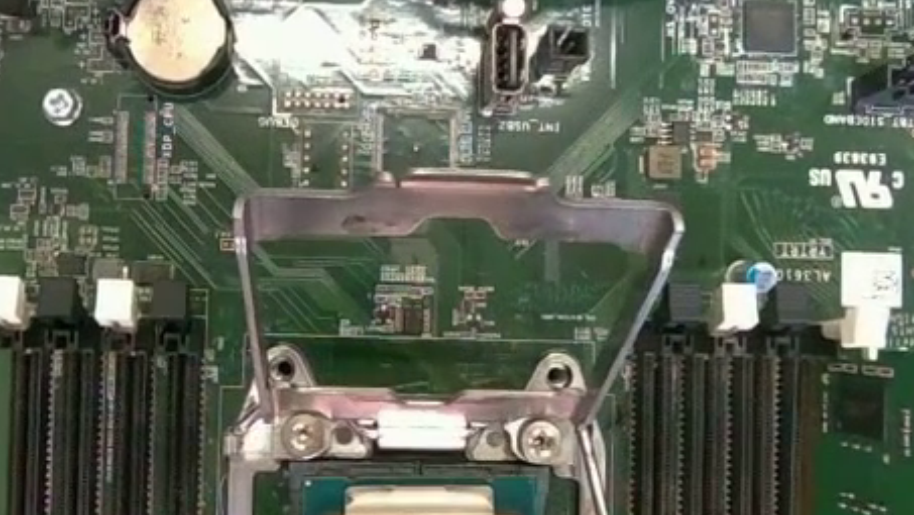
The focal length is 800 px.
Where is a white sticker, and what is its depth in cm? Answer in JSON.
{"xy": [870, 273], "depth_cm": 16.6}
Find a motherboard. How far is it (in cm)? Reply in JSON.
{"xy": [229, 79], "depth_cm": 16.3}
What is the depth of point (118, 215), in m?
0.162
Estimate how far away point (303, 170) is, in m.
0.163
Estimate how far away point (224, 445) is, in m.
0.159
